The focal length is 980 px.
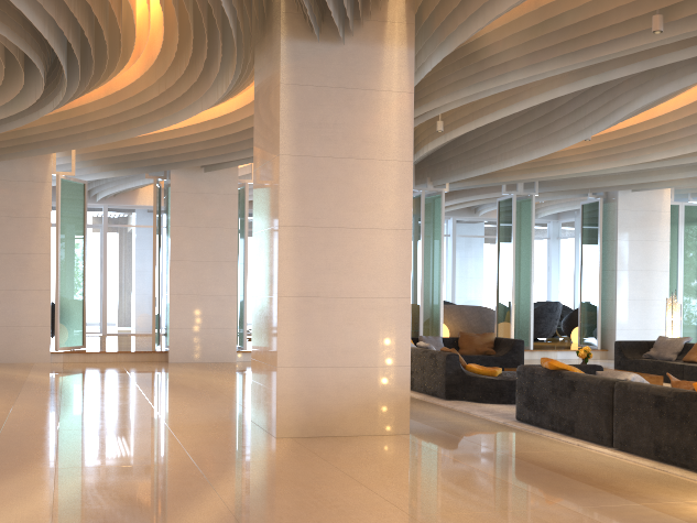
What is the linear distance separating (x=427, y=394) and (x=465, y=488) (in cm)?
602

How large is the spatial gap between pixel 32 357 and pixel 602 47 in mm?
12081

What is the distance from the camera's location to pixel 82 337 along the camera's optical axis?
18421 mm

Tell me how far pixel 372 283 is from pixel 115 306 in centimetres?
1734

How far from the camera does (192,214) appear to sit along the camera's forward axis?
59.0ft

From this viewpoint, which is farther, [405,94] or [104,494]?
[405,94]

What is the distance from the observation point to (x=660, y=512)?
575 cm

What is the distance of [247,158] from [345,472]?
10.5 meters

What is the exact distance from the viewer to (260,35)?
960cm

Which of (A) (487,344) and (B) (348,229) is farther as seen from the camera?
(A) (487,344)

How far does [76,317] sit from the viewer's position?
1822 centimetres

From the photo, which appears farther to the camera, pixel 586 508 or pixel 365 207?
pixel 365 207

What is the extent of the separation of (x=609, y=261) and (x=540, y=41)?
11.9 meters

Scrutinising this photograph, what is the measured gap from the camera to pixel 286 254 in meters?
8.63

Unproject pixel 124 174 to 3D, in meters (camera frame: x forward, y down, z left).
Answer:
(18.64, -1.65, 4.25)

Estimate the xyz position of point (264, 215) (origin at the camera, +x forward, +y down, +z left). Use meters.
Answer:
(9.23, -0.43, 0.79)

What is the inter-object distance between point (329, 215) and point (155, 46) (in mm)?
3738

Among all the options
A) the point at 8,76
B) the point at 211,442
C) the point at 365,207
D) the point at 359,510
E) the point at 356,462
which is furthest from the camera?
the point at 8,76

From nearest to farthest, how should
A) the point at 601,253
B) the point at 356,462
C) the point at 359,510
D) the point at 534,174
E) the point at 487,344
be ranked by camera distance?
the point at 359,510, the point at 356,462, the point at 487,344, the point at 534,174, the point at 601,253

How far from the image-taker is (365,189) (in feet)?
29.0

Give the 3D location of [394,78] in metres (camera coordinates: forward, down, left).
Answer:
(8.96, -1.65, -0.42)

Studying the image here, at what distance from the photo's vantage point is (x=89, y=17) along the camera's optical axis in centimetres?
948

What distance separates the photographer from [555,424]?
9.01 meters
